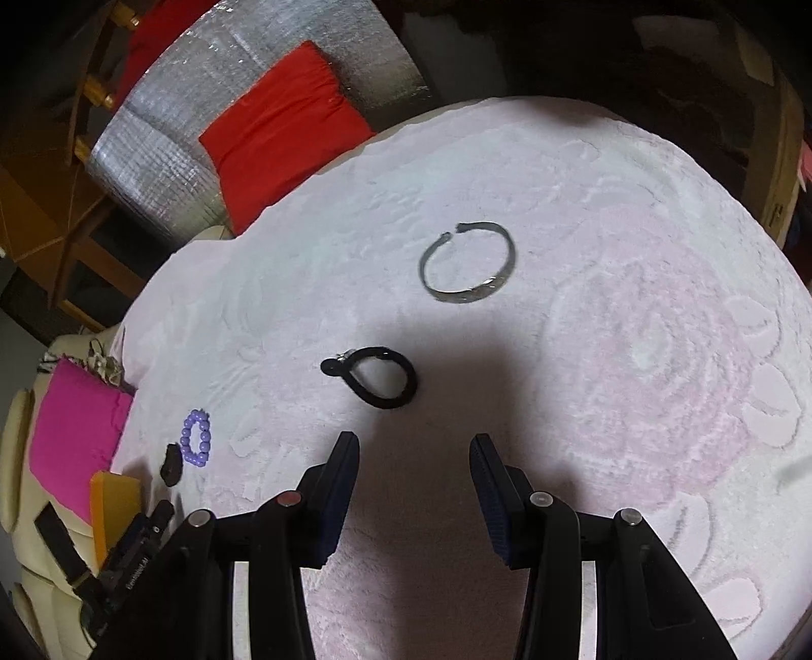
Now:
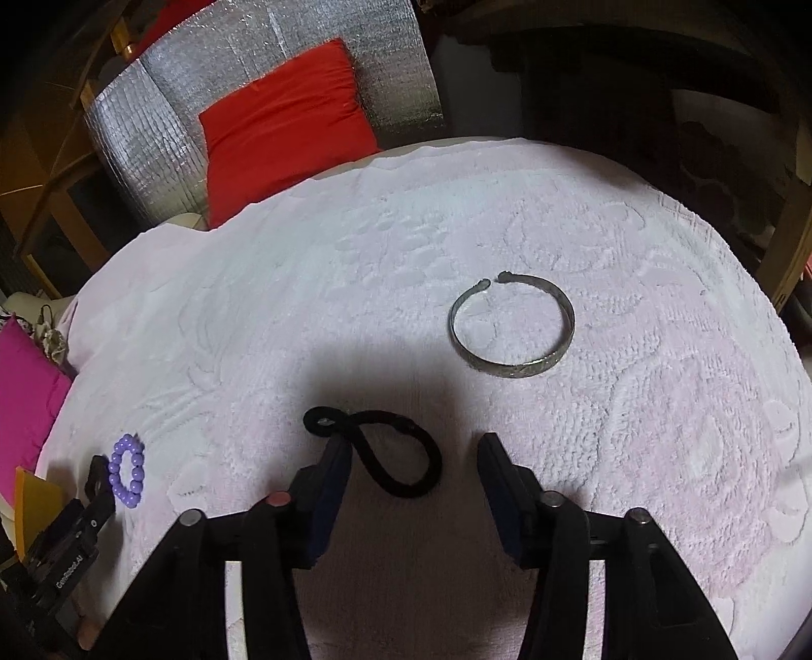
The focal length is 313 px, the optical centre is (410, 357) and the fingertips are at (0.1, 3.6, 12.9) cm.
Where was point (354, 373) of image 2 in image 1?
[358, 322]
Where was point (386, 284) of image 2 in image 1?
[377, 251]
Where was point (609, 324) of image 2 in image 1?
[549, 247]
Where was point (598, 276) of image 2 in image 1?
[543, 210]
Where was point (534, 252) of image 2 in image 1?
[489, 202]
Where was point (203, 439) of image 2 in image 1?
[254, 395]
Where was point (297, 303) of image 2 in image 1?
[314, 281]
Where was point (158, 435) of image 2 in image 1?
[219, 404]
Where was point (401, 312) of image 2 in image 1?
[387, 270]
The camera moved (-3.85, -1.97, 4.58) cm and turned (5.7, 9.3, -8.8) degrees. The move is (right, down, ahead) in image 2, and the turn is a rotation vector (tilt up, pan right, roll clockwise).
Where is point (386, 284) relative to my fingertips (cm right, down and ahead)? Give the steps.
Same point in image 1: (377, 251)
Lens distortion: small
Corrected for the turn = (377, 251) rotated by (-5.7, -9.3, 8.8) degrees = (341, 275)
Parallax in x = 341 − 386 = -45 px
Pixels from centre = 341 − 410 = -69 px
Depth = (focal length × move right − pixels from centre × move ahead) ÷ parallax = (313 × (-3.85) − (-69) × 4.58) ÷ (-45) = (-1205.05 − (-316.02)) ÷ (-45) = -889.03 ÷ (-45) = 19.8 cm
Right of the camera ≈ -1.6 cm
Down from the camera ≈ -4.8 cm
Offset = (right, down, depth) − fingertips = (-1.6, -4.8, 19.8) − (0.1, 3.6, 12.9) = (-1.7, -8.4, 6.9) cm
Between the fingers? no
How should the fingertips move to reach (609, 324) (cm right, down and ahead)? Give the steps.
Same point in image 1: (549, 247)
Lens distortion: too large to triangulate
Estimated depth ≈ 13.6 cm
Right of the camera ≈ 10.1 cm
Down from the camera ≈ -1.7 cm
Offset = (right, down, depth) − fingertips = (10.1, -1.7, 13.6) − (0.1, 3.6, 12.9) = (10.0, -5.3, 0.7) cm
Between the fingers? no
